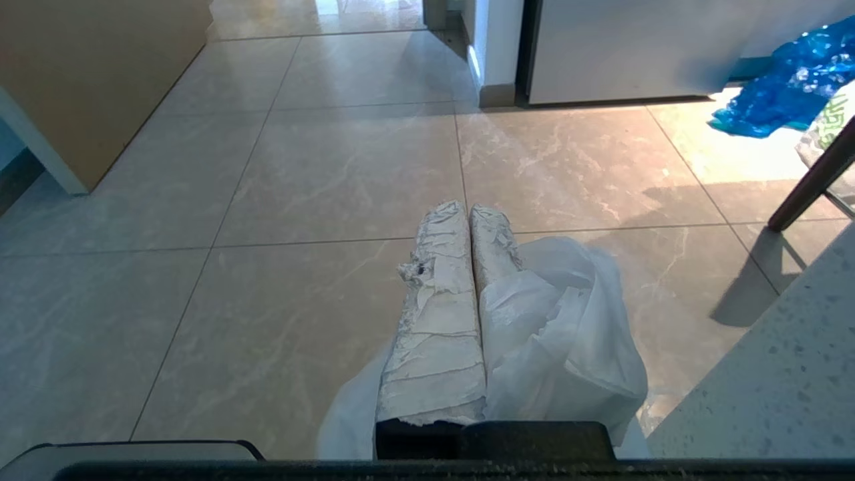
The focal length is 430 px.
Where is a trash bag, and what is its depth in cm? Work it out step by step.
Position in the image: (782, 99)
Opposite edges: (772, 60), (821, 109)
Apparent size = √((821 − 772)² + (109 − 60)²) = 69 px
Actual size ≈ 21.7 cm
Distance = focal length × actual size ÷ apparent size = 430 × 21.7 ÷ 69 = 135.2 cm
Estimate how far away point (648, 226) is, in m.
1.03
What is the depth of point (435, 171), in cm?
120.8
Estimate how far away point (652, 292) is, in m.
0.91
